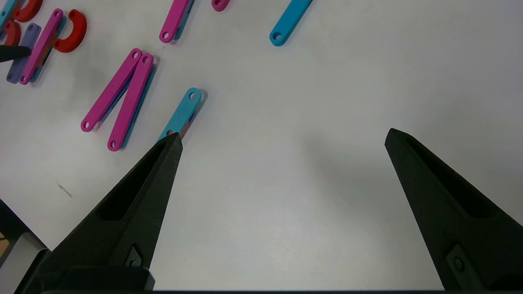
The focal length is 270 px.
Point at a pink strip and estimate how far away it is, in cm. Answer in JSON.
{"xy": [126, 70], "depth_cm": 33.8}
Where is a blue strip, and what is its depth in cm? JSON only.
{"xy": [284, 33], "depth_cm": 28.1}
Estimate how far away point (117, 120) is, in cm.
32.8
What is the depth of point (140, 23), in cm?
36.1
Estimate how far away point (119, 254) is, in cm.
7.0
